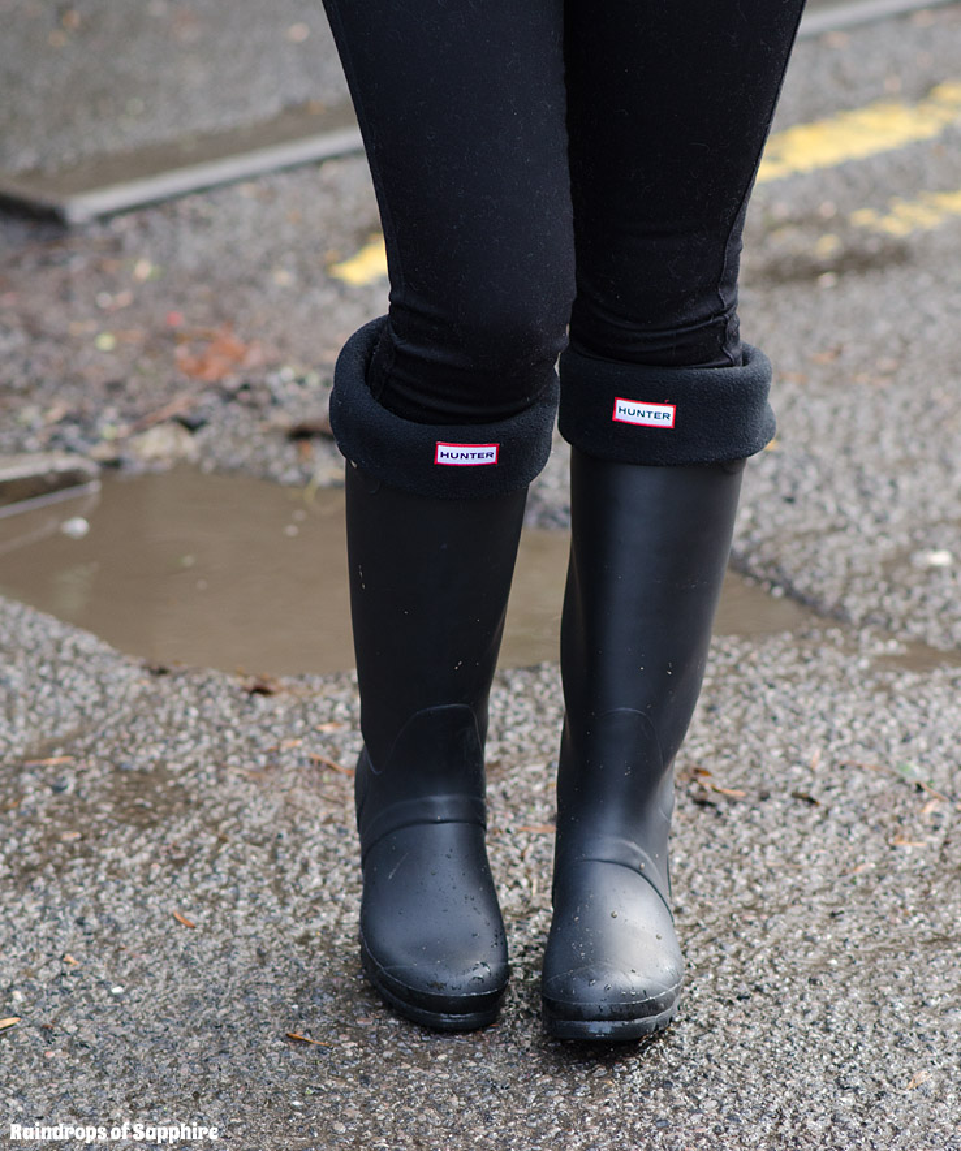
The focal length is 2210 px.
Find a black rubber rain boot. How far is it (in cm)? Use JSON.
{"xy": [430, 680], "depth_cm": 145.1}
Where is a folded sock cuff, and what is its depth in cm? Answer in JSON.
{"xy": [432, 444], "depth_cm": 137.6}
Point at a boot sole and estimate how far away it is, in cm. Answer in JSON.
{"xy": [434, 1013], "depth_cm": 144.0}
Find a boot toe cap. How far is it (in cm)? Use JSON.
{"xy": [611, 958], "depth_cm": 141.6}
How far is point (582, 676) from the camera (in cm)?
147.6
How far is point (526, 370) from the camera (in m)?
1.36
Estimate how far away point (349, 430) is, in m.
1.40
